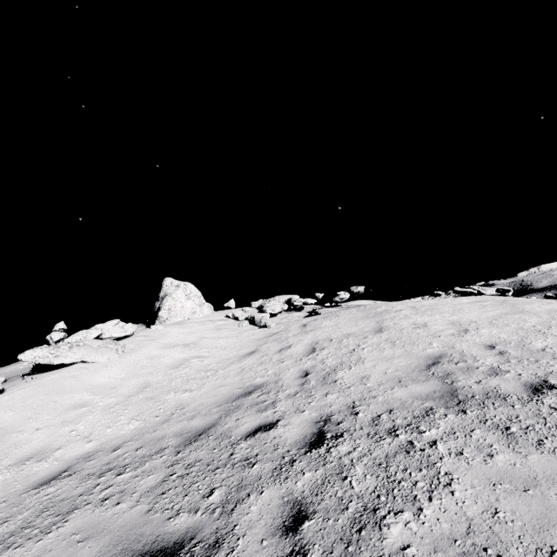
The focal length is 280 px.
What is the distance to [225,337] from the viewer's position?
11539 mm

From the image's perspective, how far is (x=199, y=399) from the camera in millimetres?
6531

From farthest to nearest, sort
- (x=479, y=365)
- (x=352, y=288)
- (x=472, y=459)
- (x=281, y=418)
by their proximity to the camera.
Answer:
(x=352, y=288) → (x=479, y=365) → (x=281, y=418) → (x=472, y=459)

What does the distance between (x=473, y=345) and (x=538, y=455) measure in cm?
420

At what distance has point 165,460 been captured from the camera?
405 cm

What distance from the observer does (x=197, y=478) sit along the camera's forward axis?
3455 millimetres

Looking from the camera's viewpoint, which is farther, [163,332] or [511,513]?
[163,332]

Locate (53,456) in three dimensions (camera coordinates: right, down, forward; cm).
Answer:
(-400, 317, 496)

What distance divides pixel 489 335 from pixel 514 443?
15.6 ft

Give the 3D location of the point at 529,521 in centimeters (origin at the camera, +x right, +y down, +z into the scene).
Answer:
(183, 177, 203)

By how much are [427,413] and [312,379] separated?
9.12 ft

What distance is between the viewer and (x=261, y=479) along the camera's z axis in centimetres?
318

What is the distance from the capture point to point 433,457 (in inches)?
116

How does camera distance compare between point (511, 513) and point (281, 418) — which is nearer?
point (511, 513)

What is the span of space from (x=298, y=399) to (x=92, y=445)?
3948 mm

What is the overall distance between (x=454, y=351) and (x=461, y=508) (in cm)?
469

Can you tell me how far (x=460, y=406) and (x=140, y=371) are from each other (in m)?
7.86

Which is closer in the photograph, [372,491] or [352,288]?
[372,491]

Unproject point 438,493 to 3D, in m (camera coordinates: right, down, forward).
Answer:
(1.41, 1.90, 2.46)

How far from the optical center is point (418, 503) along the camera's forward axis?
94.2 inches

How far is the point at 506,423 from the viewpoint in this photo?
3.29 m

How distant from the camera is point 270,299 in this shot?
16.1 metres

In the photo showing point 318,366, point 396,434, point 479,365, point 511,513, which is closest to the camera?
point 511,513
